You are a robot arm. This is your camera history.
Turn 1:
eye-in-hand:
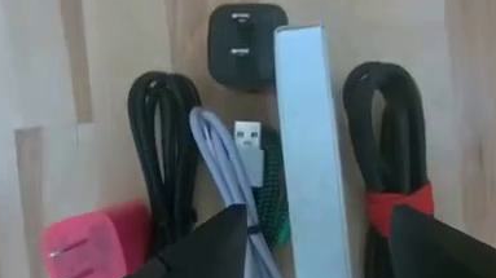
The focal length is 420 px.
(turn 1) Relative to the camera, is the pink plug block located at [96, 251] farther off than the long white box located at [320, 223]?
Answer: Yep
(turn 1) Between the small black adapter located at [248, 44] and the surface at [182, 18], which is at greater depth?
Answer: surface at [182, 18]
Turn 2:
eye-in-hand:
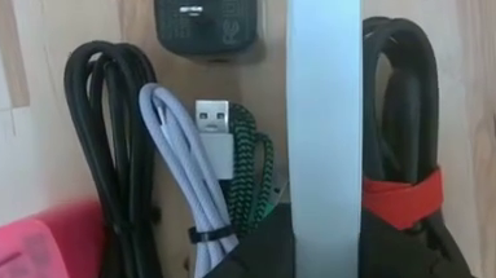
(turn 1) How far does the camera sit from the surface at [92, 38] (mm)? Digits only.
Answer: 222
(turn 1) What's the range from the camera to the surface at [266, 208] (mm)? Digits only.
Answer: 190
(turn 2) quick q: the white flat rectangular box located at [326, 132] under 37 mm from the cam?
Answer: Nope
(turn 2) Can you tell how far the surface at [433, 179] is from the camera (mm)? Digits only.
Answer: 139
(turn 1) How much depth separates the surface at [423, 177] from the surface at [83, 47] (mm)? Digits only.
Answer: 50
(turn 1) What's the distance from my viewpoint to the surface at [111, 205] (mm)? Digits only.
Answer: 220
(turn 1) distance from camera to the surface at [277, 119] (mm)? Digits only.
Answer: 206
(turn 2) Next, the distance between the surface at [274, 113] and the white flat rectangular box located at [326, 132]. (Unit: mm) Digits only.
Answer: 88
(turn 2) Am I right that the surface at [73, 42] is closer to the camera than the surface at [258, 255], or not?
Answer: Nope
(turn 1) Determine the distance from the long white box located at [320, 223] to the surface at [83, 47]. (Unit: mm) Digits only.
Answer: 164
